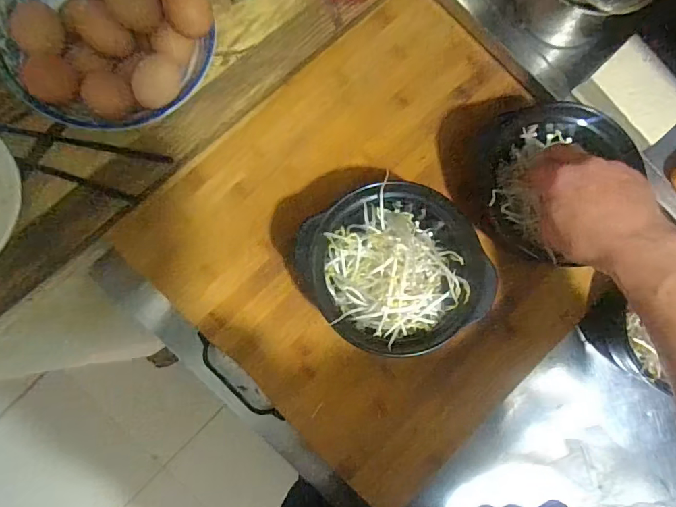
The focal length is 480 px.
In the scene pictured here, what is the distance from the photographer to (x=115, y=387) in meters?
1.252

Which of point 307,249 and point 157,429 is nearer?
point 307,249

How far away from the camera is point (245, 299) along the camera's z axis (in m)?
0.536

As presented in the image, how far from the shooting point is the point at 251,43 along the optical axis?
568 mm

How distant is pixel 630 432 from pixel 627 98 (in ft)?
1.277

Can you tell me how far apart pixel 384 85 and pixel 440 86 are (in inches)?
2.67

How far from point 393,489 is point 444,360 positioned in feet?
0.500

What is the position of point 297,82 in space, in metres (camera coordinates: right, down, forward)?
(-0.045, -0.196, 0.575)

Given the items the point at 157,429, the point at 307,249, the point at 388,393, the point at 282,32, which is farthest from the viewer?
the point at 157,429

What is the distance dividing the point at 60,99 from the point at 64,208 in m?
0.120

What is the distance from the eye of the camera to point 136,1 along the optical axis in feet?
1.559

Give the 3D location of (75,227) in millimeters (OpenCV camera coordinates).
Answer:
(-286, -27, 561)

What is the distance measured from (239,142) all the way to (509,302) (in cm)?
35.7

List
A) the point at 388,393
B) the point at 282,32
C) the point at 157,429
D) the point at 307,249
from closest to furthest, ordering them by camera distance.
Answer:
the point at 307,249 < the point at 388,393 < the point at 282,32 < the point at 157,429

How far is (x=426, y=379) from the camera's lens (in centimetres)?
52.9

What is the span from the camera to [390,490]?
1.660ft

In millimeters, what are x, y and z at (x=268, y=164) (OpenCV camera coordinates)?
(-76, -99, 560)

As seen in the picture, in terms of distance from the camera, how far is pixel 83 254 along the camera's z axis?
58.3 centimetres

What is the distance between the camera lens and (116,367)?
1.242 metres

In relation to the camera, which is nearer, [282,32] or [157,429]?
[282,32]

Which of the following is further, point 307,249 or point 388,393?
point 388,393

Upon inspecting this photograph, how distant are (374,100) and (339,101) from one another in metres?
0.041

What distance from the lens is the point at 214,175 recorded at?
0.551 metres
